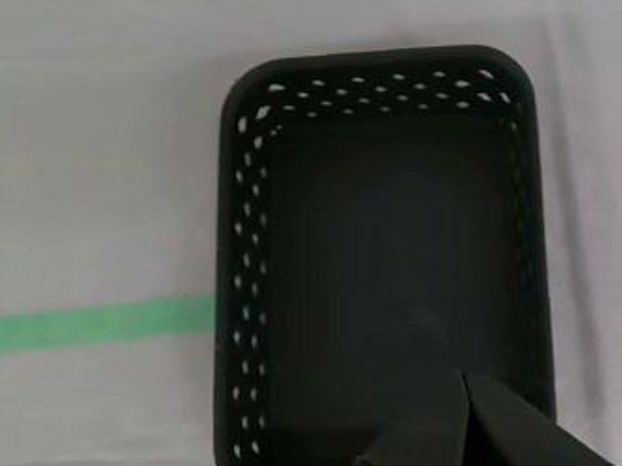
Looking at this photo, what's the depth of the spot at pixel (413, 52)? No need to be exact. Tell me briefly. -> Somewhere near 0.31 m.
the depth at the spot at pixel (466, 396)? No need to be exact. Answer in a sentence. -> The spot at pixel (466, 396) sits about 0.09 m away.
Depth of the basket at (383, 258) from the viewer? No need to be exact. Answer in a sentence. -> The depth is 0.35 m.
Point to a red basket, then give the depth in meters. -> I'd need a view that shows the red basket, and this one doesn't.
